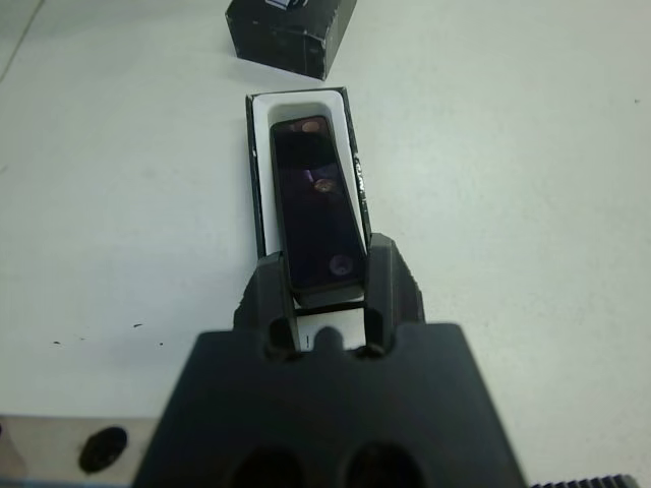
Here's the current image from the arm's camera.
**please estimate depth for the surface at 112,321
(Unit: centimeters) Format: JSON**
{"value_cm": 13.7}

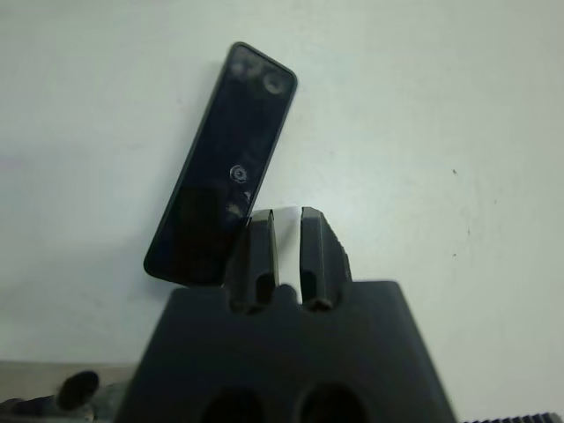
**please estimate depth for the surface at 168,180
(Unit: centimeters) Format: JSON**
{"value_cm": 10.3}

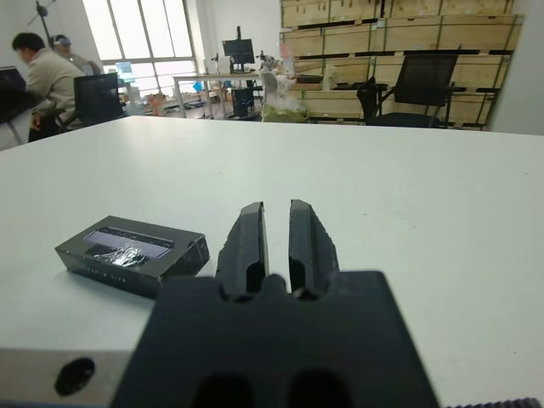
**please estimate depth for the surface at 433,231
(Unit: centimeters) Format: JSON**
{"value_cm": 24.0}

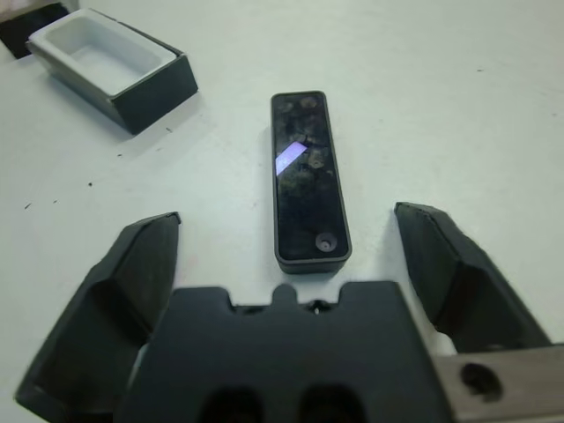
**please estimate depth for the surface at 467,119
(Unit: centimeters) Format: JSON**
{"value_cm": 13.8}

